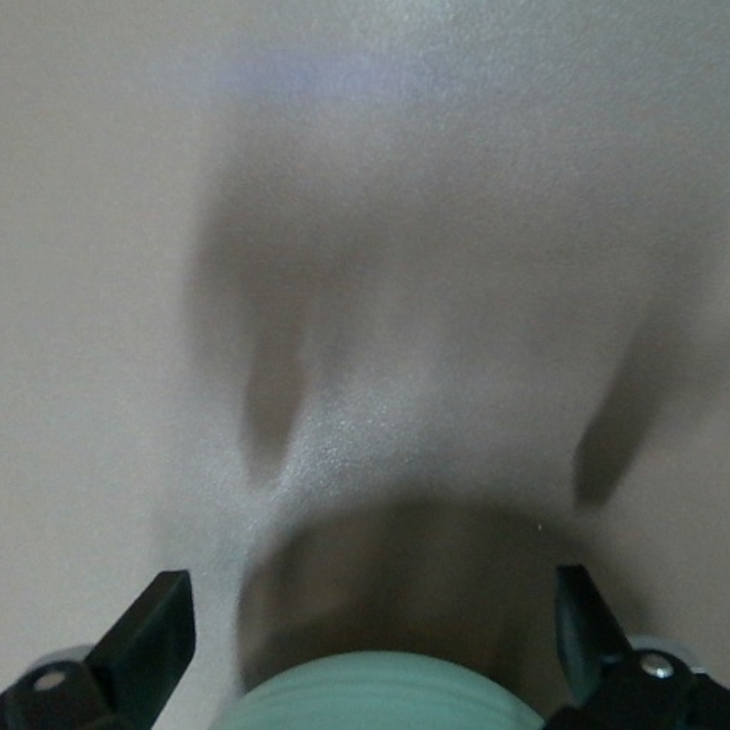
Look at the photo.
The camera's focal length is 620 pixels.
> How far are you from the green bowl at (372, 689)? Measure from the fingertips.
[A] 1.6 centimeters [B] 3.2 centimeters [C] 6.4 centimeters [D] 0.8 centimeters
B
